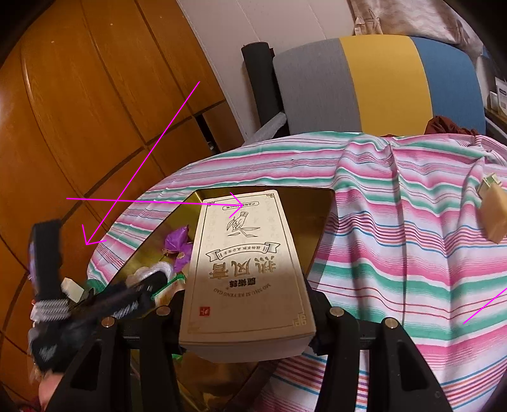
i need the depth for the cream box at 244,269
4 inches

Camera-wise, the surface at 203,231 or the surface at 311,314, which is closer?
The surface at 311,314

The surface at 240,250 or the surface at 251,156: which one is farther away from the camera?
The surface at 251,156

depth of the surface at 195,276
4 inches

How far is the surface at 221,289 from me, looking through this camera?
3 inches

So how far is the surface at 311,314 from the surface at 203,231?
3 inches

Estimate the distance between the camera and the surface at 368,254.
7 inches

